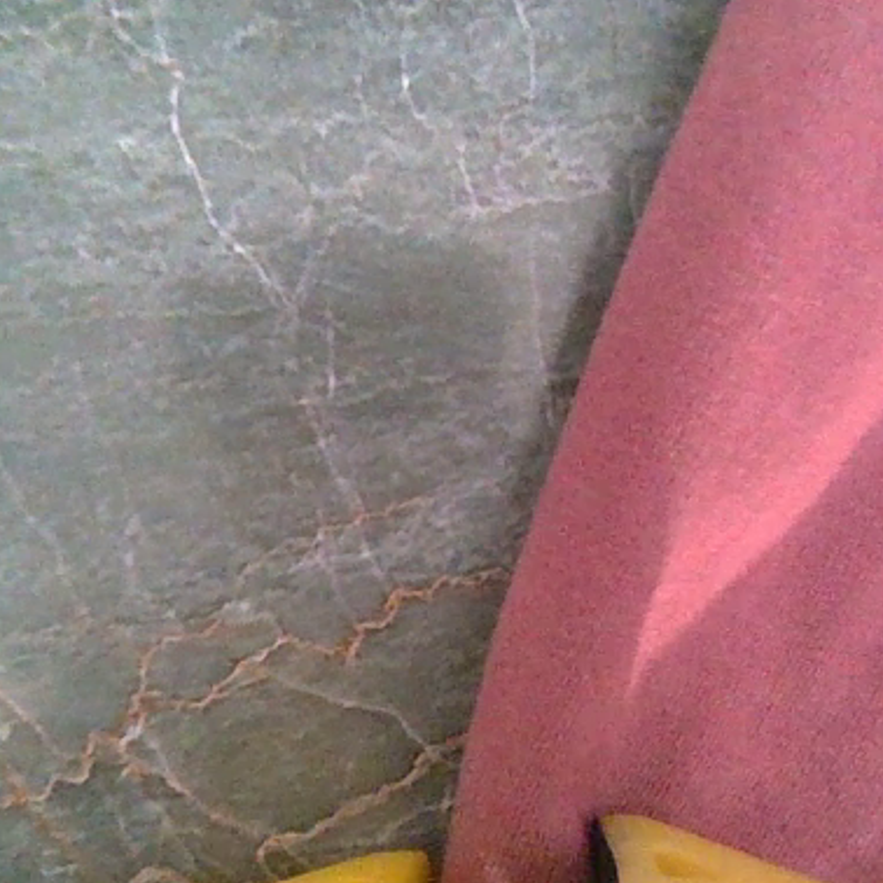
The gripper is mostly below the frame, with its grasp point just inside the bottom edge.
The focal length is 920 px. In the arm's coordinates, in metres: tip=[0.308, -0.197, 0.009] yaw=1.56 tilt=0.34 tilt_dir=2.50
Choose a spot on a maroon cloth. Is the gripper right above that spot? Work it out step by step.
Maroon cloth: pixel (879, 601)
Going straight down, the gripper lands at: (502, 868)
Offset right in the image: about 0.040 m
Offset up in the image: about 0.025 m
Image right, in the arm's axes = (cos(yaw), sin(yaw)) = (cos(1.56), sin(1.56)) = (0.011, 1.000)
Image up, in the arm's axes = (-sin(yaw), cos(yaw)) = (-1.000, 0.011)
Move = offset right * image right + offset up * image up = 0.040 * (0.011, 1.000) + 0.025 * (-1.000, 0.011) = (-0.025, 0.040) m
New position = tip + move = (0.308, -0.197) + (-0.025, 0.040) = (0.283, -0.157) m
Distance to move = sqrt((-0.025)^2 + 0.040^2) = 0.047 m
Lined up (within 0.02 m)? 0.047 >= 0.02, so no
